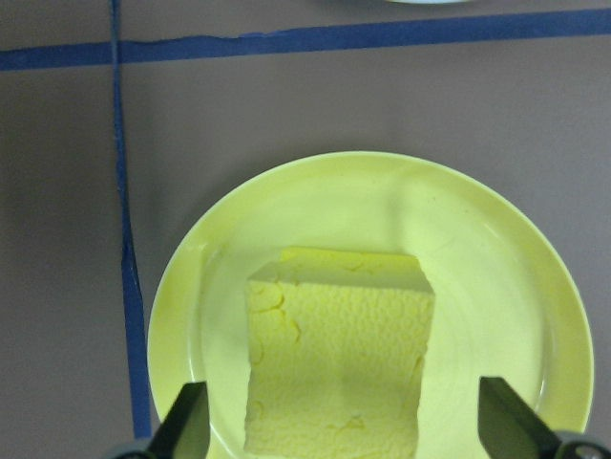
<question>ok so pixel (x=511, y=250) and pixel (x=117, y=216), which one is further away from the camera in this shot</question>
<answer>pixel (x=117, y=216)</answer>
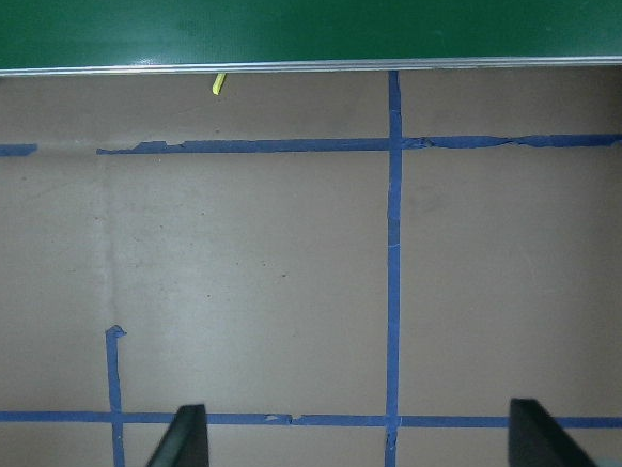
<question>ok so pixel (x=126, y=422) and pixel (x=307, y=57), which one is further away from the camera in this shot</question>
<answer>pixel (x=126, y=422)</answer>
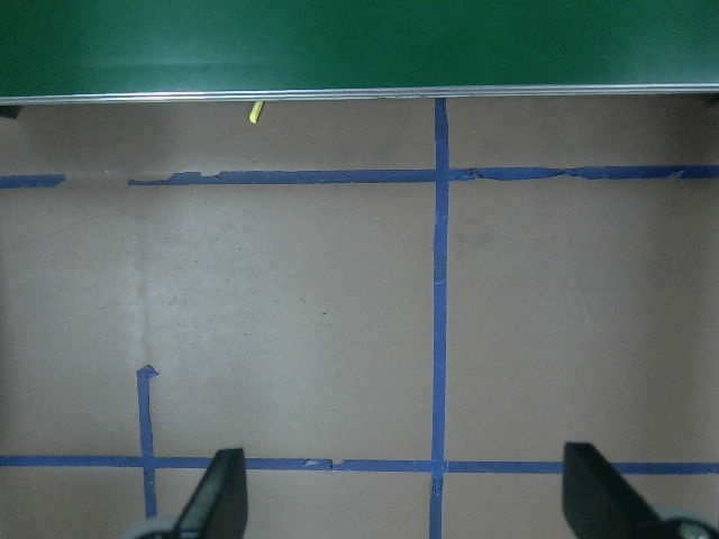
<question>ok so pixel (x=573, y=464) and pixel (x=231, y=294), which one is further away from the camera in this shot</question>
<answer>pixel (x=231, y=294)</answer>
